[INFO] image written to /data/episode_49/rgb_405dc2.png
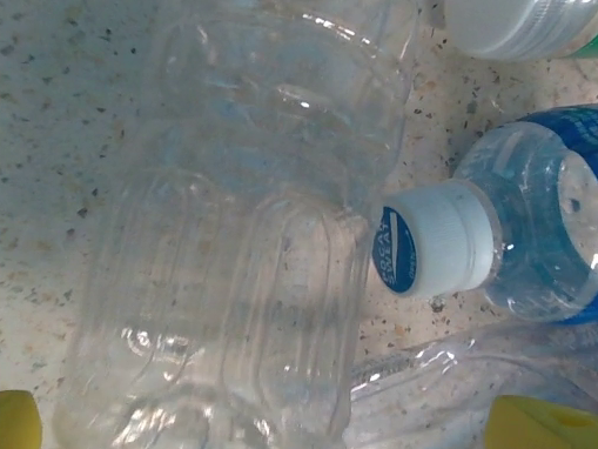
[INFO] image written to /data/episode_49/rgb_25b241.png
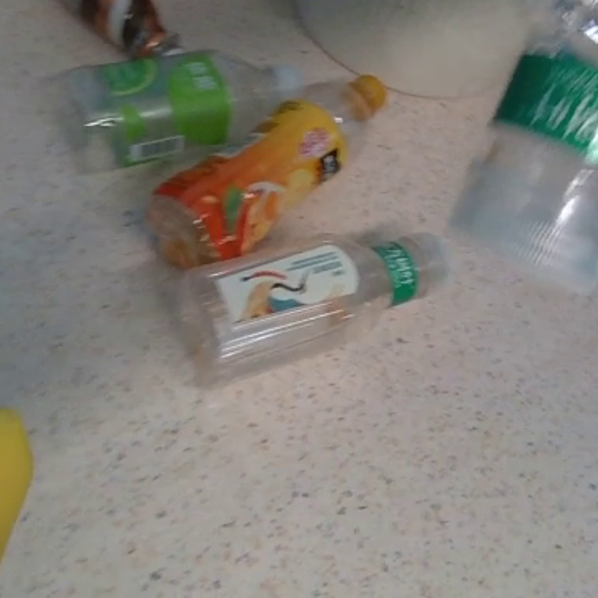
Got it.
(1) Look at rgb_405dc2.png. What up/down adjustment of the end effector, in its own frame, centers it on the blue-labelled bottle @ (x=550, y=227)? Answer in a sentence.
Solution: To line the gripper up with the blue-labelled bottle @ (x=550, y=227) in its own frame, it must move 2.5 cm up.
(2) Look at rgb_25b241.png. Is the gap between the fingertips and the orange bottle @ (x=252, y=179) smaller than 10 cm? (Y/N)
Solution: N
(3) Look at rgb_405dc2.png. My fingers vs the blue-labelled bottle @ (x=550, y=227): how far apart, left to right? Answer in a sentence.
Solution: The side offset from the fingertips to the blue-labelled bottle @ (x=550, y=227) works out to 7.4 cm right.
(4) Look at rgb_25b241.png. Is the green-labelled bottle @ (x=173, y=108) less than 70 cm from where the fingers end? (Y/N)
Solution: Y
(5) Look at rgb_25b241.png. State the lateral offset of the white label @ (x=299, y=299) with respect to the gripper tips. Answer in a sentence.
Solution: For the fingers to line up with the white label @ (x=299, y=299), the hand should shift 1.7 cm left.
